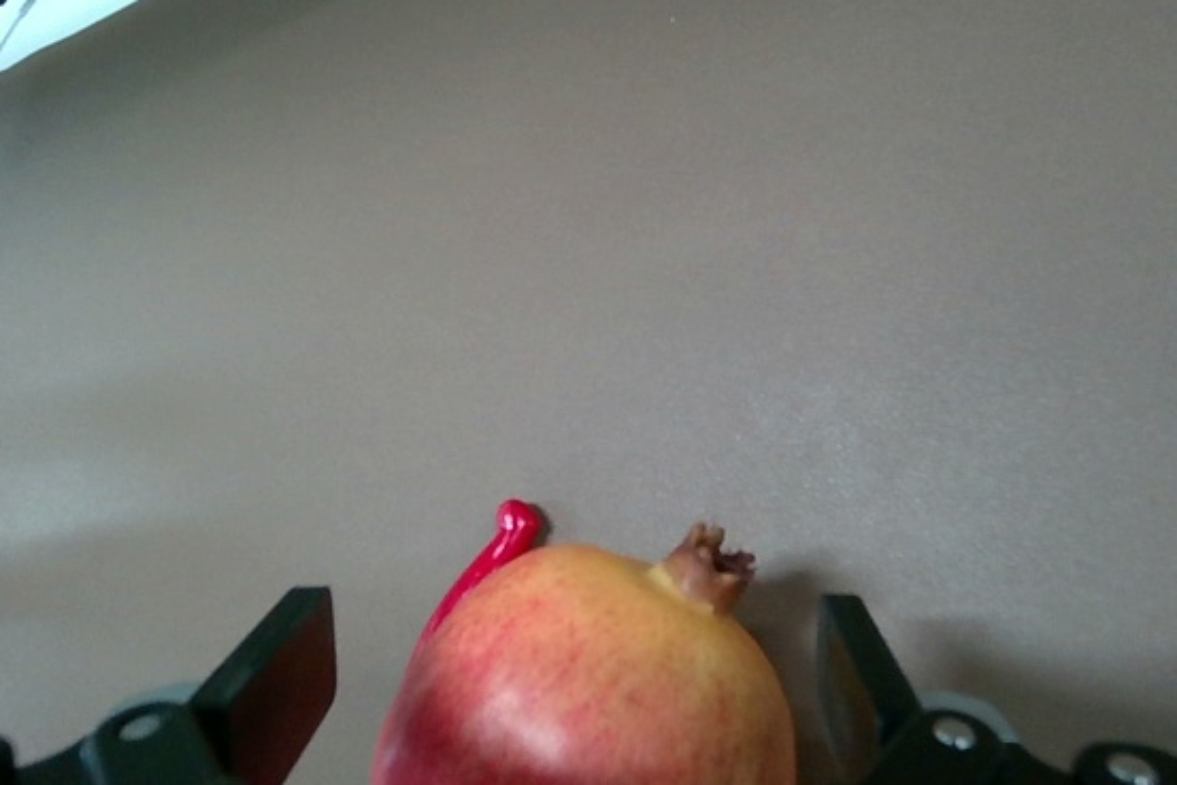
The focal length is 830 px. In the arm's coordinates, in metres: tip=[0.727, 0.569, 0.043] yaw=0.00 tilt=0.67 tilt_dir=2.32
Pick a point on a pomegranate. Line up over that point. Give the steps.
Pomegranate: pixel (590, 703)
Spot straight below the gripper: (583, 611)
Gap right in the picture ≈ 0.015 m
Gap up in the picture ≈ -0.015 m
Picture right, in the arm's axes = (cos(yaw), sin(yaw)) = (cos(0.00), sin(0.00)) = (1.000, 0.000)
Picture up, in the arm's axes = (-sin(yaw), cos(yaw)) = (0.000, 1.000)
Move = gap right × picture right + gap up × picture up = 0.015 × (1.000, 0.000) + (-0.015) × (0.000, 1.000) = (0.015, -0.015) m
New position = tip + move = (0.727, 0.569) + (0.015, -0.015) = (0.742, 0.554) m
Length of the move = √(0.015² + (-0.015)²) = 0.021 m
Already lined up (within 0.02 m)? 0.021 ≥ 0.02, so no
